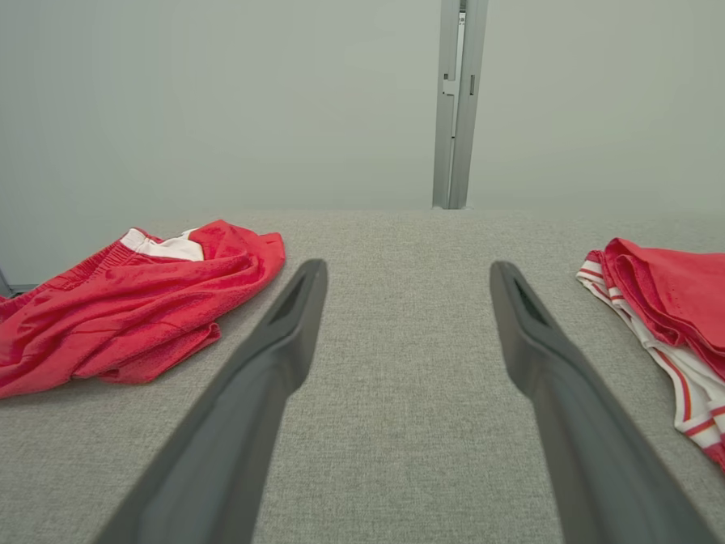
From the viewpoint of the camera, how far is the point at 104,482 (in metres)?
0.222

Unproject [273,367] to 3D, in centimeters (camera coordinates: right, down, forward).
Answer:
(-1.6, 1.7, 7.4)

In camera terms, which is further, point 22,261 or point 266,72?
point 22,261

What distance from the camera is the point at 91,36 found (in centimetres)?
69.0

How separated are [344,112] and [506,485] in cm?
68.8

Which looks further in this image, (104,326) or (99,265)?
(99,265)

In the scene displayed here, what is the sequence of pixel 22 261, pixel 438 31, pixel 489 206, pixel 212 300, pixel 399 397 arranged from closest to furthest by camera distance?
1. pixel 399 397
2. pixel 212 300
3. pixel 438 31
4. pixel 489 206
5. pixel 22 261

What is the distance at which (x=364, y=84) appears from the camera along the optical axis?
0.714 meters

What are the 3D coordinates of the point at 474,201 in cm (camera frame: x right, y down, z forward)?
(24.3, -15.1, 82.8)

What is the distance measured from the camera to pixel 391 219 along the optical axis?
47.0 cm

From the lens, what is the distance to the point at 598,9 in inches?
24.59

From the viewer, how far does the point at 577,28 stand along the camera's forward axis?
0.644 metres

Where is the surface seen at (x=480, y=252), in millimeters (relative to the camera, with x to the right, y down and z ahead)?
(119, -19, 387)

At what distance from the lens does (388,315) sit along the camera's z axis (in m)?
0.313

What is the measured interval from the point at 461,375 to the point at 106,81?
823 mm

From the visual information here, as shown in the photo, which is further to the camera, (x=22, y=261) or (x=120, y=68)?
(x=22, y=261)

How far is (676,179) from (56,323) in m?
1.041

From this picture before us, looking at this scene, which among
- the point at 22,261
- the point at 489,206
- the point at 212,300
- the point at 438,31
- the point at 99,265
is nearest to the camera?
the point at 212,300

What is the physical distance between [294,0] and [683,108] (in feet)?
2.510

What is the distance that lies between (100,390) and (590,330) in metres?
0.343

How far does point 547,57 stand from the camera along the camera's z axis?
672mm

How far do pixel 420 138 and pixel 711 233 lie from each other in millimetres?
502

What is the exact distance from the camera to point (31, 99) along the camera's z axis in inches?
29.52
